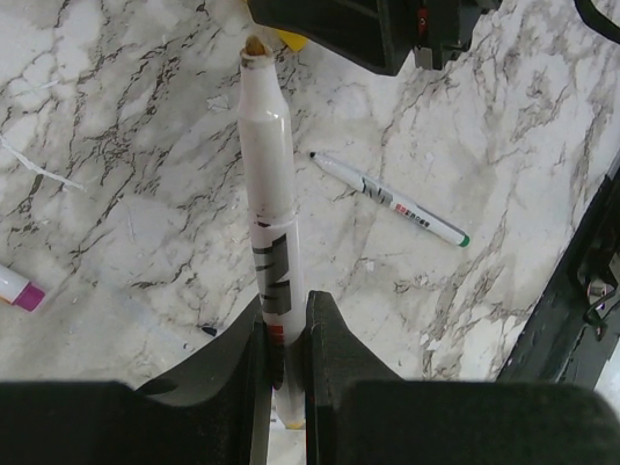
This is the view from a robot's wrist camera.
<question>Depth of the spot at 270,222 from the viewer in cm? Just the number.</question>
<answer>8.6</answer>
<question>The spot at 188,349 is how far from the camera in cm? Just the number.</question>
<answer>21.0</answer>
<question>Less than 23 centimetres from the camera: is that where the spot at 16,44 is? Write 1 for yes and 0 for no.</question>
<answer>1</answer>
